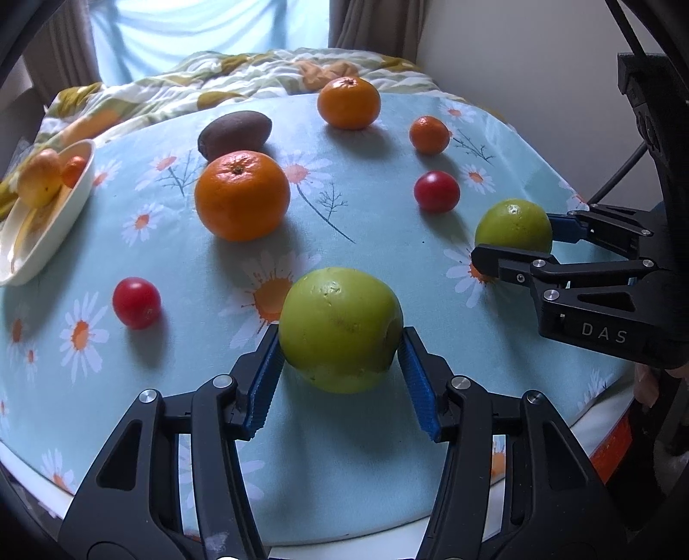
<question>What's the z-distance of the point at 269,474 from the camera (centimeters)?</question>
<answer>9.4 centimeters.</answer>
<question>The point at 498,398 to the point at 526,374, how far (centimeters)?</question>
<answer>8.8 centimeters.</answer>
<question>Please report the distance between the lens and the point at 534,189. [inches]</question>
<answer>7.9 inches.</answer>
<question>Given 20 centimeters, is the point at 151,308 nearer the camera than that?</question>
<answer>Yes.</answer>
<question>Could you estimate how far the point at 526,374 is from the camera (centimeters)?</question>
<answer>12.6 centimeters.</answer>
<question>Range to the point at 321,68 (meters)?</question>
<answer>0.691 meters.</answer>
